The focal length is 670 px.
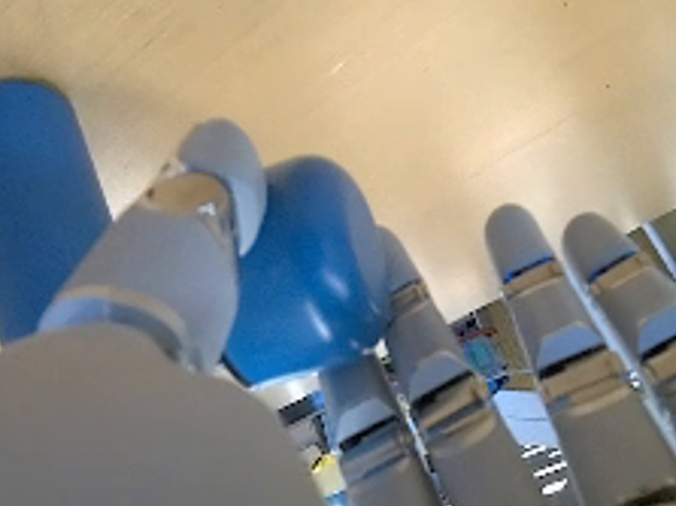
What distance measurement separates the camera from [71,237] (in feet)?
1.033

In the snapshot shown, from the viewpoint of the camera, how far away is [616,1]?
499 millimetres

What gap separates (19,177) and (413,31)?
0.785 feet

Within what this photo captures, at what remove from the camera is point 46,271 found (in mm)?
306

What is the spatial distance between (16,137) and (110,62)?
5.7cm

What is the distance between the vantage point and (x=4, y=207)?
1.021 ft

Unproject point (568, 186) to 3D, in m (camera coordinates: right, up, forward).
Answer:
(0.295, 0.073, 0.877)

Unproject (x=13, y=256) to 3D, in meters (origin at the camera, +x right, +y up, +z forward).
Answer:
(-0.144, -0.003, 0.306)

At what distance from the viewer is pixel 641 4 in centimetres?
52.0

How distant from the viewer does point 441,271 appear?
1.024 metres

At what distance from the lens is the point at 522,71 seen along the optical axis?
1.762 feet

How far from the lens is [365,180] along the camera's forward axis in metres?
0.604

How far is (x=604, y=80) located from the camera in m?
0.617

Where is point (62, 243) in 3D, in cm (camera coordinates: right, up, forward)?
(-12.5, 0.2, 31.2)
